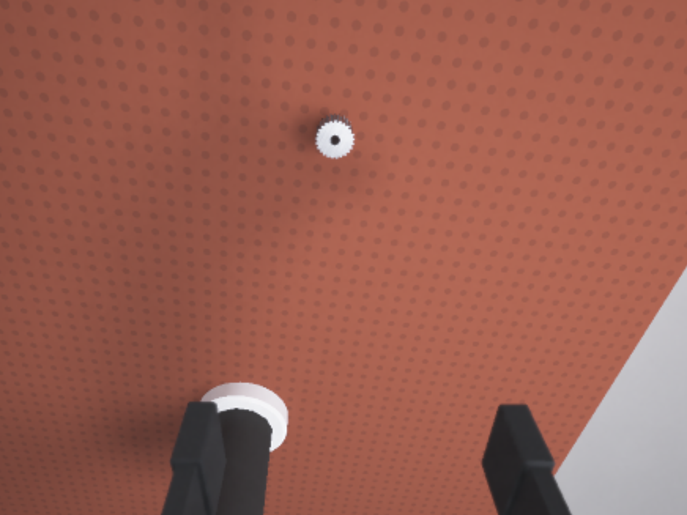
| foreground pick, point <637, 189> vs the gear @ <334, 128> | The gear @ <334, 128>. |
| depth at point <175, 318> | 0.400 metres. |
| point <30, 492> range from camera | 0.525 metres. |
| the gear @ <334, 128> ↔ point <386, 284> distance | 0.142 metres. |
